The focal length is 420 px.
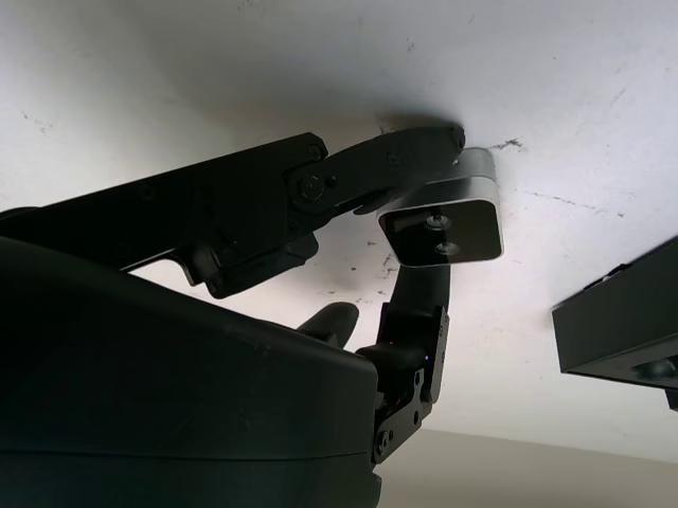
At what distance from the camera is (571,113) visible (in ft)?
0.408

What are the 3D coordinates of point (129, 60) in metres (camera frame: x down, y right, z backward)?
(-0.060, -0.067, -0.127)

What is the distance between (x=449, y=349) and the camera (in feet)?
1.093

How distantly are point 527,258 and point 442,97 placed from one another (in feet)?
0.343

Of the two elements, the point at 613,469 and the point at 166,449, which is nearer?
the point at 166,449

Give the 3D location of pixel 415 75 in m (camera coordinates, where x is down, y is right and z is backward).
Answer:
(-0.052, 0.020, -0.120)

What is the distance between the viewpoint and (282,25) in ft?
0.366

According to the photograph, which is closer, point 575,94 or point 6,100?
point 575,94

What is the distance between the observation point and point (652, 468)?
2.530 feet

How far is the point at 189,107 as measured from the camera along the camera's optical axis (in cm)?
14.0

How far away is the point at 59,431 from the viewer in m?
0.047

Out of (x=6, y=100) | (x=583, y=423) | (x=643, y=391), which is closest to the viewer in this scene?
(x=6, y=100)

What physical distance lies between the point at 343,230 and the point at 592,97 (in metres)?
0.110

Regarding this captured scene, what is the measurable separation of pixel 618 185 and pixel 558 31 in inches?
2.75

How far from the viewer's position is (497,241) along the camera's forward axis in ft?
0.479

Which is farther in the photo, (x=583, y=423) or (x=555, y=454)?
(x=555, y=454)

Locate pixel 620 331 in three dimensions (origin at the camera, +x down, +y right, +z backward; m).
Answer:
(0.035, 0.123, -0.186)

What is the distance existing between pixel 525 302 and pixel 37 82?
0.245 m

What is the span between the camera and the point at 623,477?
759 mm

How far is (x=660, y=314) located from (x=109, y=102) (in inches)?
8.83

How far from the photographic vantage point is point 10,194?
20.0 cm

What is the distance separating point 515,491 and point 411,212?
78.2cm

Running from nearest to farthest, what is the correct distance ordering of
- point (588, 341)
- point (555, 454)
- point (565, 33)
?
point (565, 33) < point (588, 341) < point (555, 454)
